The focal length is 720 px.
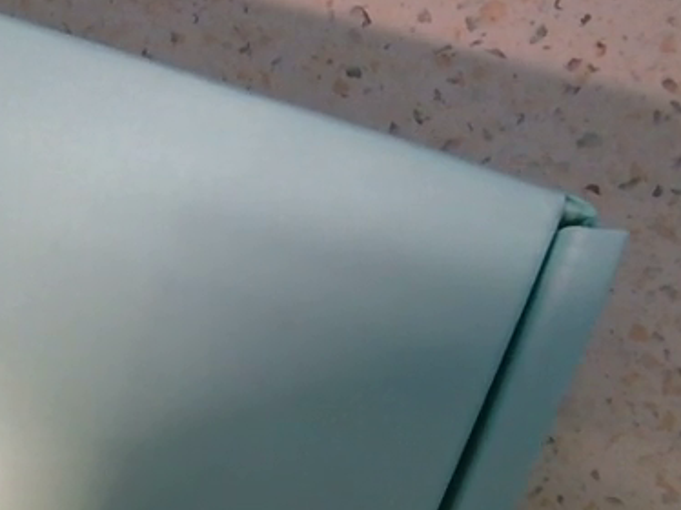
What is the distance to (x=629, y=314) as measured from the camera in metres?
0.121

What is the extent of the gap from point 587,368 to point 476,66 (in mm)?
55

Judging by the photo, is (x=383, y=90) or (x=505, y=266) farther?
(x=383, y=90)

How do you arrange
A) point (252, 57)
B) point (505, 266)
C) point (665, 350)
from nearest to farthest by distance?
point (505, 266), point (665, 350), point (252, 57)

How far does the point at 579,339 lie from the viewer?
0.081m

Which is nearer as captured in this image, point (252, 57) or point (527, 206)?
point (527, 206)

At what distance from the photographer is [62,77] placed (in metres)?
0.101

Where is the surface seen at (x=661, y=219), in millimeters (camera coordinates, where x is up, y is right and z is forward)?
(5, 52, 122)

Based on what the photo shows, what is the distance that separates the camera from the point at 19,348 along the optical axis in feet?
0.316

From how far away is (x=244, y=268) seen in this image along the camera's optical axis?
9.1 cm

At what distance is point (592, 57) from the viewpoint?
0.128m

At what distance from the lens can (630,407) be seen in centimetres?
11.8

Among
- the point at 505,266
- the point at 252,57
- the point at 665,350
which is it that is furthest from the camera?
the point at 252,57

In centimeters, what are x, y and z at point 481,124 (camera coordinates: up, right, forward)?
(2.2, 2.4, 13.0)

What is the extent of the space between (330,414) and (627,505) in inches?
2.36

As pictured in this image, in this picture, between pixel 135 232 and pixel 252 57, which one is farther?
pixel 252 57

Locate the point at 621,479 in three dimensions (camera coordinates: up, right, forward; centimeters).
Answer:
(-3.7, 4.5, 11.7)

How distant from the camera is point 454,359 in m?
0.084

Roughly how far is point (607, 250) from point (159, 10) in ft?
0.336

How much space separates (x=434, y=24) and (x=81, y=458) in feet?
0.313

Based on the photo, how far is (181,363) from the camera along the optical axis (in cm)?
9.1
